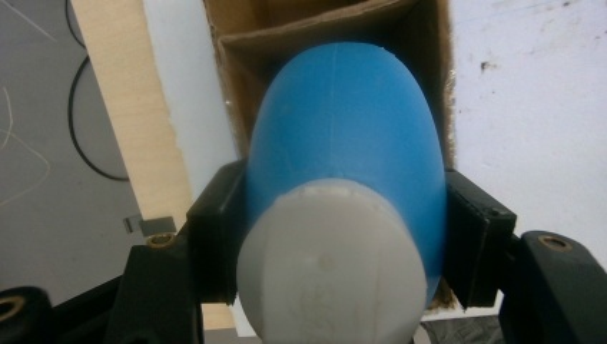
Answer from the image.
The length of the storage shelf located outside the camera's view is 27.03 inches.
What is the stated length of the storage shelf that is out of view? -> The stated length of the storage shelf is 27.03 inches.
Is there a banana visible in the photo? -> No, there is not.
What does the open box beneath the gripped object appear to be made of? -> The box appears to be made of brown cardboard.
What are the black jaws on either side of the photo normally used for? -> Gripping and holding objects.
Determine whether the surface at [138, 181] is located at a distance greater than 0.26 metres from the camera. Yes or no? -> yes
